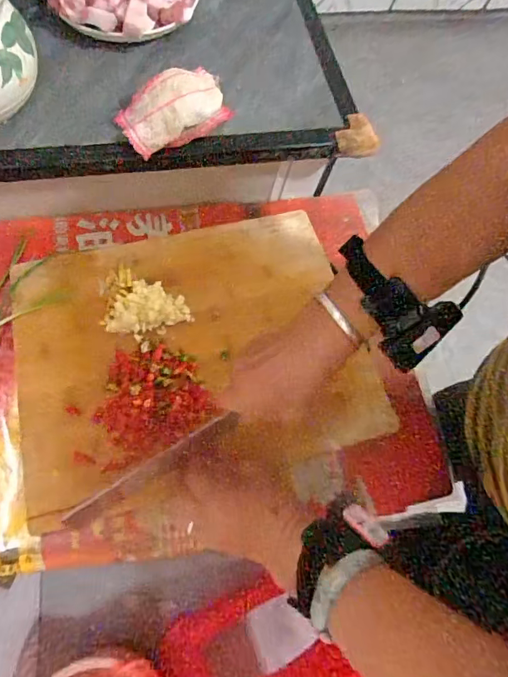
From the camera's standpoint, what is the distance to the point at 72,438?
1.517 feet

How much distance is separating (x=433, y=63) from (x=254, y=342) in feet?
6.645

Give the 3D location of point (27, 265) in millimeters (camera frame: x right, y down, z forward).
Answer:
(-288, -93, 521)

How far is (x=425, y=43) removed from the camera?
190.4 centimetres

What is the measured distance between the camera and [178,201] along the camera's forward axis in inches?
23.23

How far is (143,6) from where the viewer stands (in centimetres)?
47.0

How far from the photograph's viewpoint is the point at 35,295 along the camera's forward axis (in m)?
0.505

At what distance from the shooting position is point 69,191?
53.5 centimetres

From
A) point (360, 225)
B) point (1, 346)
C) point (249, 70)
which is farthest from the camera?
point (360, 225)

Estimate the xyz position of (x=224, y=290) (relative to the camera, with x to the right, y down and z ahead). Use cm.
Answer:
(-3.9, -6.5, 55.8)

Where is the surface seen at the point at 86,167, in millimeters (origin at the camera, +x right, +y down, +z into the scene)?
(-192, -197, 461)

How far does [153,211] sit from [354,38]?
1780 mm

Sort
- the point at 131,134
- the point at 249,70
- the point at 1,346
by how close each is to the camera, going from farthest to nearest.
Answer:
the point at 249,70 → the point at 1,346 → the point at 131,134

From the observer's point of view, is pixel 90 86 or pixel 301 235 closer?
pixel 90 86

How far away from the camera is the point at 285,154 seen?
0.512 m

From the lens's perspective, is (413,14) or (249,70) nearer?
(249,70)

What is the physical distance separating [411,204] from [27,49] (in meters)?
0.424

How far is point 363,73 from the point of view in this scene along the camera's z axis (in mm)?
1894

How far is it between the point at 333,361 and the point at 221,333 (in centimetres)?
13.1

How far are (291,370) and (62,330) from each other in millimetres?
268

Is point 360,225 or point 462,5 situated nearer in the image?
point 360,225

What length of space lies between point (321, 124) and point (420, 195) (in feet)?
0.711

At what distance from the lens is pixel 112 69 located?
19.62 inches
